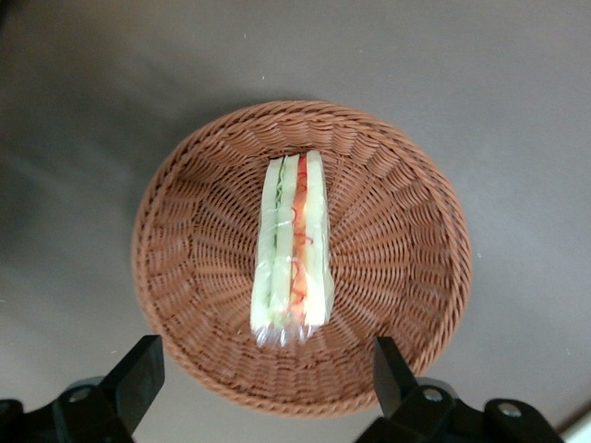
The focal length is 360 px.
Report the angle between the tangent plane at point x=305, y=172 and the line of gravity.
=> 42 degrees
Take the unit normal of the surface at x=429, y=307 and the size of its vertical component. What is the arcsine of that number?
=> 28 degrees
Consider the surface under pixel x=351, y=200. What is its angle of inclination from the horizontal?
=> 10 degrees
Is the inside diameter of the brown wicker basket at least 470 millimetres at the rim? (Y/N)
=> N
